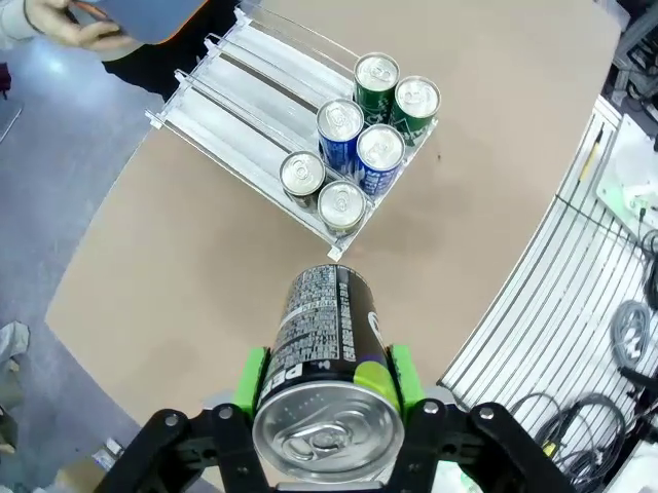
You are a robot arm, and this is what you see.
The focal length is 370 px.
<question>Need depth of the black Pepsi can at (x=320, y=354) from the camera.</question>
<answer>Approximately 116 mm</answer>
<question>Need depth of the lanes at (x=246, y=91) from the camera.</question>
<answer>Approximately 534 mm</answer>
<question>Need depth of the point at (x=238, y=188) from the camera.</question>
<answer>Approximately 531 mm</answer>
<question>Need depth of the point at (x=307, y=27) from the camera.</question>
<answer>Approximately 541 mm</answer>
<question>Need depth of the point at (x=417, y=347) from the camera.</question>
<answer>Approximately 505 mm</answer>
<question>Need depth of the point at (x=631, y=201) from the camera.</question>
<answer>Approximately 598 mm</answer>
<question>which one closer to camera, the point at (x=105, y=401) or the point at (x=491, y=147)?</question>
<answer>The point at (x=491, y=147)</answer>
